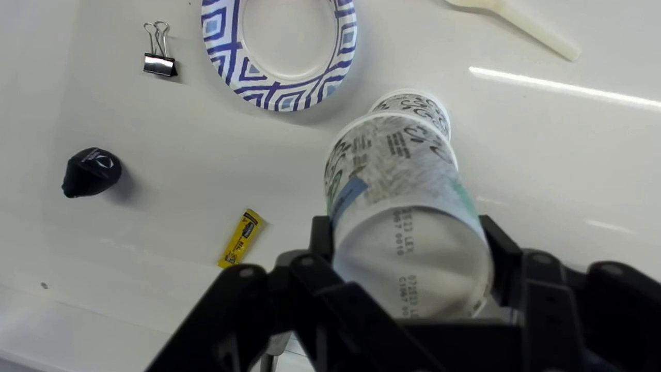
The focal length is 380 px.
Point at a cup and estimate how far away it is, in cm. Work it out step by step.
Position in the image: (411, 248)
Endpoints: (332, 224), (474, 208)
Size in the image = sqrt((474 - 332)^2 + (224 - 208)^2) = 143 px
True size: about 5.5 cm
Depth = focal length * true size / size in the image = 380 * 5.5 / 143 = 14.6 cm
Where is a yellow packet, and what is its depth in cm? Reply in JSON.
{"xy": [251, 222], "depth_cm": 48.9}
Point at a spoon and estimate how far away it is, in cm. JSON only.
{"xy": [563, 44], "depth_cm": 33.6}
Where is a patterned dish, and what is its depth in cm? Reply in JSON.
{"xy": [276, 94], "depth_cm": 38.8}
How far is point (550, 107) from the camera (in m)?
0.362
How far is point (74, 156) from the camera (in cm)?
47.1
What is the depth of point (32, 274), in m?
0.645
